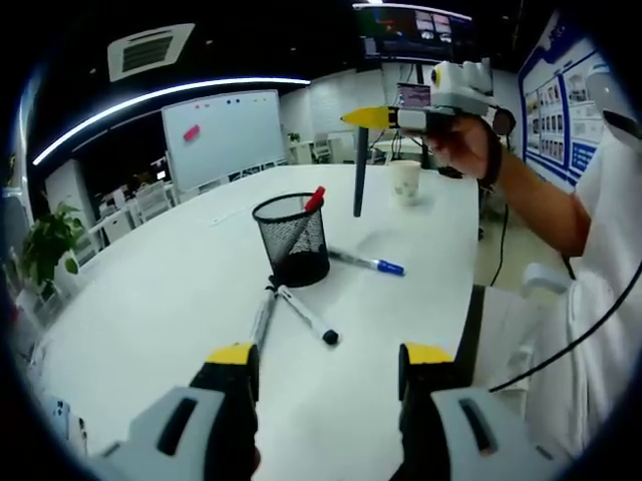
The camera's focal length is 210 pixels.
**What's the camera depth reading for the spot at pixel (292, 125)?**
Approximately 5.624 m

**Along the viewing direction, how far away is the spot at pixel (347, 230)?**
Approximately 0.381 m

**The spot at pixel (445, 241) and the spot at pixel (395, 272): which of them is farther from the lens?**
The spot at pixel (445, 241)

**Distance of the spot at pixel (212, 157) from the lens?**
Approximately 1.136 m

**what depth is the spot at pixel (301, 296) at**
Approximately 0.251 m

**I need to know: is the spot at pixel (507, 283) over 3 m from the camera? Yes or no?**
No

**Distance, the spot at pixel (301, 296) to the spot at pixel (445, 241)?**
Approximately 0.243 m

